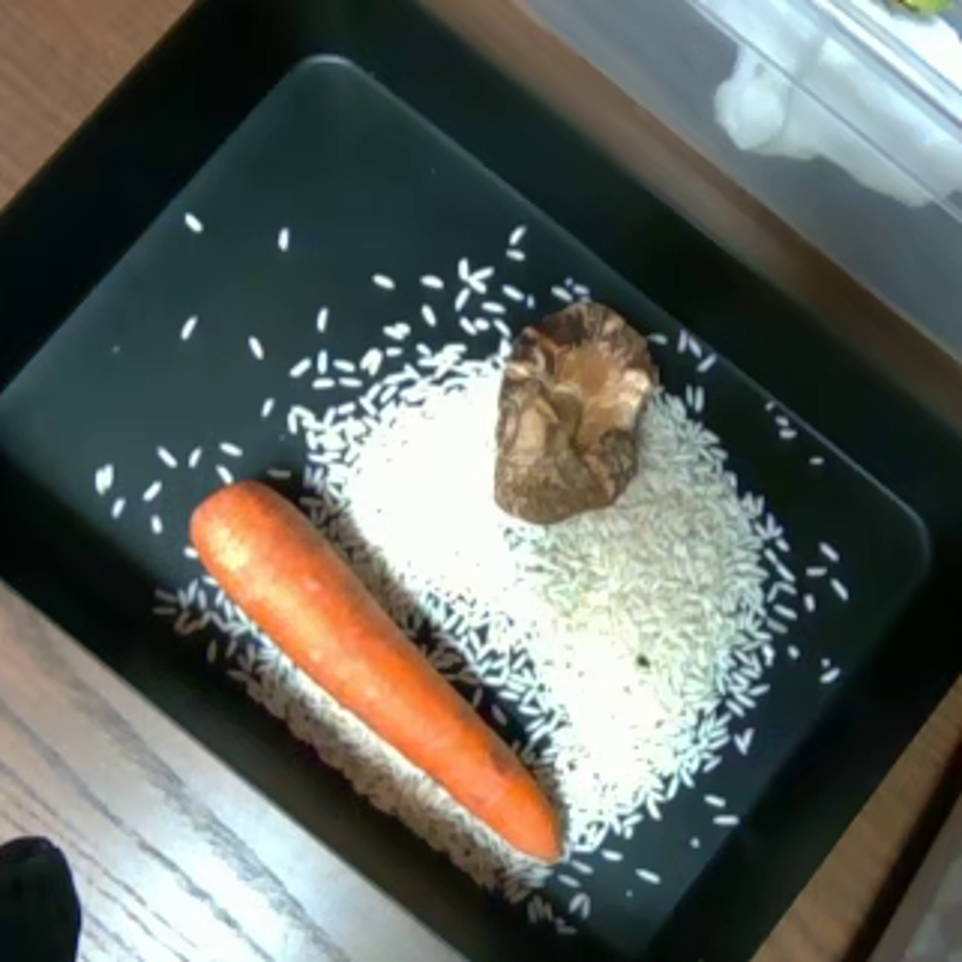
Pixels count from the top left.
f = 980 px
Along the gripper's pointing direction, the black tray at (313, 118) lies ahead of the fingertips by 25 cm.
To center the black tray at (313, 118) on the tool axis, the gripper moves 7 cm to the left and 6 cm up.
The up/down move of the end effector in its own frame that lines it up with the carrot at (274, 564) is 4 cm down.
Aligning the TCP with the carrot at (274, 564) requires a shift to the left.
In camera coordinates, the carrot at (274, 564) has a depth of 25 cm.
